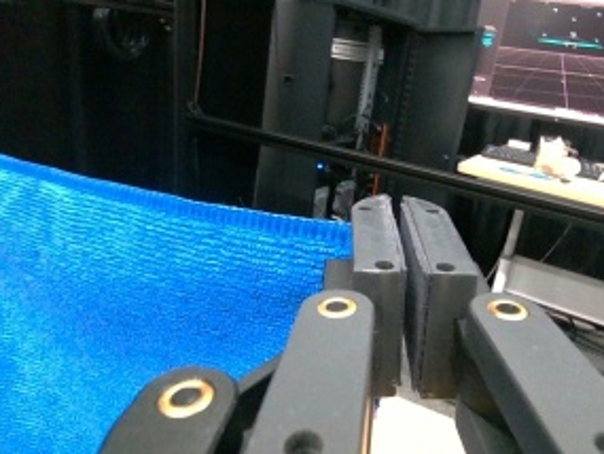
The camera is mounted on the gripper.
<question>Estimate, in the real 3D scene, the distance from the point at [215, 124] to the point at [47, 41]. Give it in m. Round it. Answer in JSON.</question>
<answer>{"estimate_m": 0.5}</answer>
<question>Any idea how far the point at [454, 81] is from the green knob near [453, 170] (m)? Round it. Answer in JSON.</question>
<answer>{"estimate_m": null}</answer>
<question>For my depth test, please say which of the point at [316, 213] and the black bar near [545, 206] is the farther object. Answer in JSON.</question>
<answer>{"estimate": "point at [316, 213]"}</answer>
